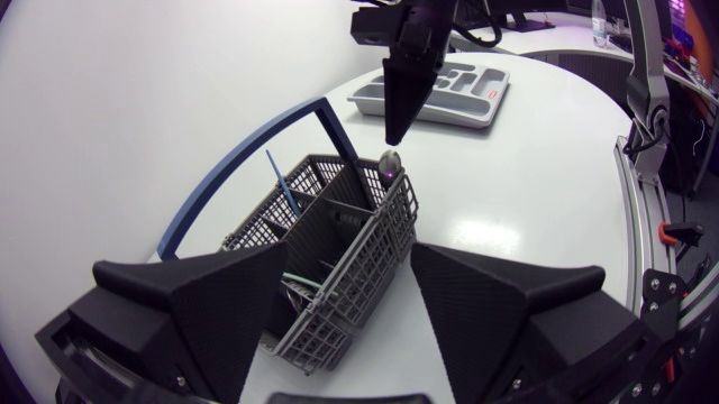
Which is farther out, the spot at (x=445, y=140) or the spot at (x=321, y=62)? the spot at (x=321, y=62)
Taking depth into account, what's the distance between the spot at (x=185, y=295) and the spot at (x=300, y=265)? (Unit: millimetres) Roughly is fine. 234mm
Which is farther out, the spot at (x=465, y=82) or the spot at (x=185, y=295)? the spot at (x=465, y=82)
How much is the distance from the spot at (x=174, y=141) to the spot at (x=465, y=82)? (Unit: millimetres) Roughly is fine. 774mm
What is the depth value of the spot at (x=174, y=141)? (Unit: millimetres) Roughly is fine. 546mm
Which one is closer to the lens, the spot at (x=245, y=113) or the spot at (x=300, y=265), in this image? the spot at (x=300, y=265)
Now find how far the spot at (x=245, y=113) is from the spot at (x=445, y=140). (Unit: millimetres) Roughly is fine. 561mm
